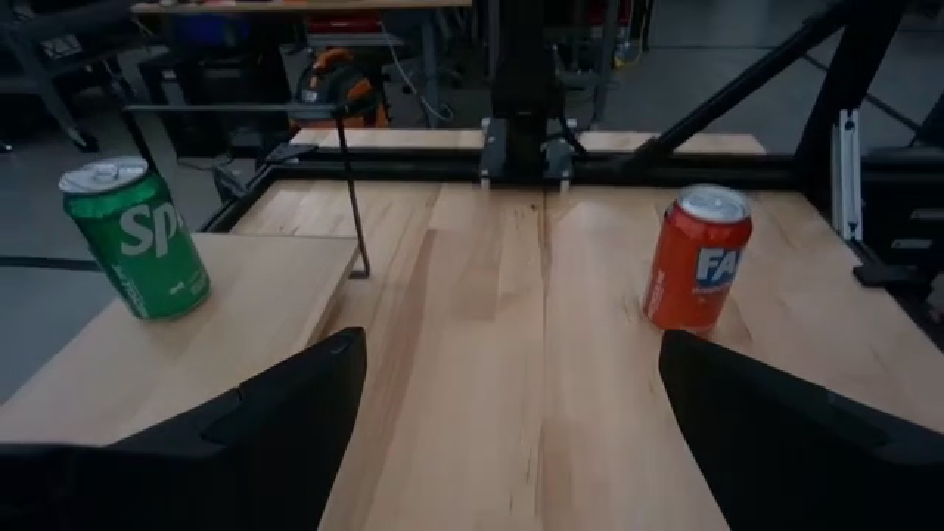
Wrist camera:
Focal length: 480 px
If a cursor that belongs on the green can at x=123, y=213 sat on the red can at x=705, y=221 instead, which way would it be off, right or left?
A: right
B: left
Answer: A
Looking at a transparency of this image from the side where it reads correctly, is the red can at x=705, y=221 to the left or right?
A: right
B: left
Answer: A
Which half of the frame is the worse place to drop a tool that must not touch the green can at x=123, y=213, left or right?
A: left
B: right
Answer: A
